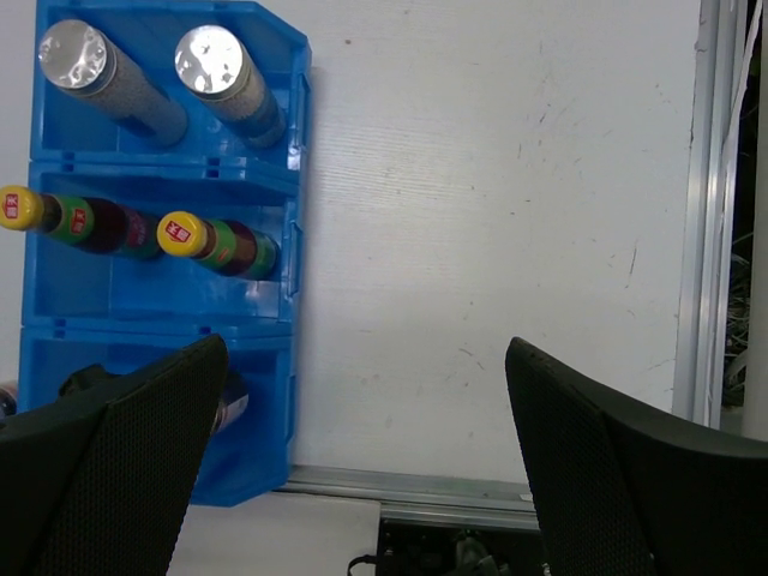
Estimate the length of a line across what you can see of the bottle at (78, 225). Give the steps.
Real size ≈ 4.1 cm
Opposite edges: (75, 246), (83, 198)
Size in pixels = sqrt((83 - 75)^2 + (246 - 198)^2) = 49 px
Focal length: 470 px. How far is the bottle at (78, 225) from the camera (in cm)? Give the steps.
Depth = focal length * real size / size in pixels = 470 * 4.1 / 49 = 39.3 cm
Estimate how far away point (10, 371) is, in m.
0.539
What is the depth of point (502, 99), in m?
0.522
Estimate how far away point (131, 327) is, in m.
0.420
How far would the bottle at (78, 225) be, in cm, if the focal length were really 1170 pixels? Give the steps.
Depth = focal length * real size / size in pixels = 1170 * 4.1 / 49 = 97.9 cm
